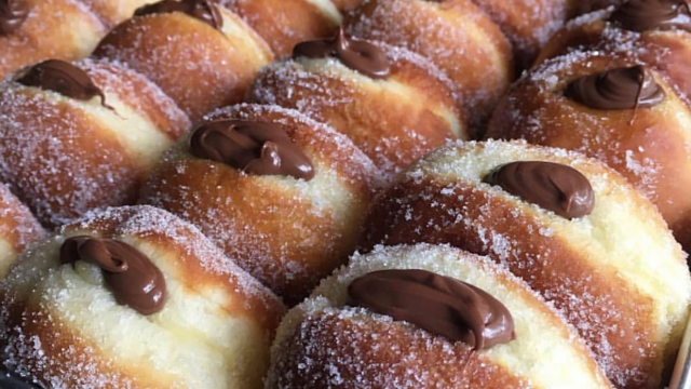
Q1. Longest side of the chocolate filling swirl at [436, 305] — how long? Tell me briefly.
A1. It's 5.1 centimeters long.

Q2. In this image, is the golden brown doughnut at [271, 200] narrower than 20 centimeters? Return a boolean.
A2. True

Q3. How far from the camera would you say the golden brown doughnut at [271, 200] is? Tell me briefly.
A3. The depth is 41.6 centimeters.

